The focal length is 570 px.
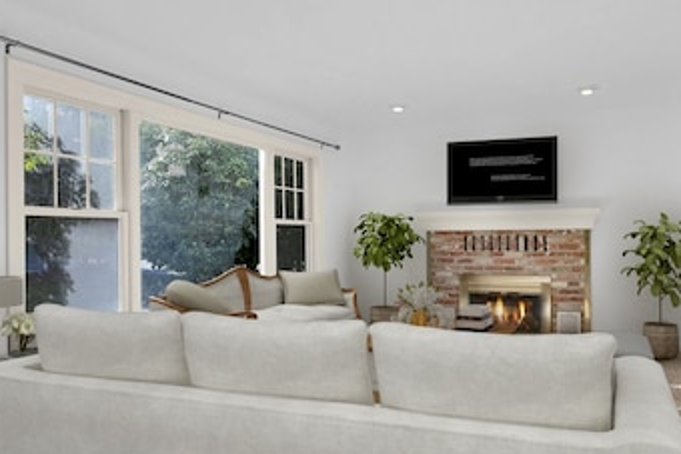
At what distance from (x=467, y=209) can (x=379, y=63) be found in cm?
240

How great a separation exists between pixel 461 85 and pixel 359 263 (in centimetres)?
278

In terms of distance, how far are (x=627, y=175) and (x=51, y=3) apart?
16.9 feet

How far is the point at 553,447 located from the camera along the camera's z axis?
1.40 metres

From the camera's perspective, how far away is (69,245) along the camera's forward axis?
415 centimetres

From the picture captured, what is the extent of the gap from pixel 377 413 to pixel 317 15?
2.63m

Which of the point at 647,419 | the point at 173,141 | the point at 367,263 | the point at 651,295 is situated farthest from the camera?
the point at 173,141

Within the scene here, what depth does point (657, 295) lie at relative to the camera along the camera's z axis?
500 centimetres

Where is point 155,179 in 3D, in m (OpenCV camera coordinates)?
(-2.21, -0.59, 7.56)

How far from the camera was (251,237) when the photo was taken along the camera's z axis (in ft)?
23.3

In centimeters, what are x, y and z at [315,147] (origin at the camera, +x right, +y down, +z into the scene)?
(-23, -91, 661)

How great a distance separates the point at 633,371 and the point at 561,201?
171 inches

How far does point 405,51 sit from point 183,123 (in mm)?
1928

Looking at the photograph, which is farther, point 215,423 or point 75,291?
point 75,291

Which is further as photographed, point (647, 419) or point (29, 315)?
point (29, 315)

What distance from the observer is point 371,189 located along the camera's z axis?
7.04 m

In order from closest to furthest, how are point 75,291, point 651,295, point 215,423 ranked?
1. point 215,423
2. point 75,291
3. point 651,295

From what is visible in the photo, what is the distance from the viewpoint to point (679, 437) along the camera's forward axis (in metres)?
1.34

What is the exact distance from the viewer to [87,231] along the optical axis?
427cm

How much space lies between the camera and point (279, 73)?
4.86m

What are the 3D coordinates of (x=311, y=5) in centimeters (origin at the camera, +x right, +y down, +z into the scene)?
(-14, -130, 343)

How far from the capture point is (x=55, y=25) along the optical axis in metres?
3.90
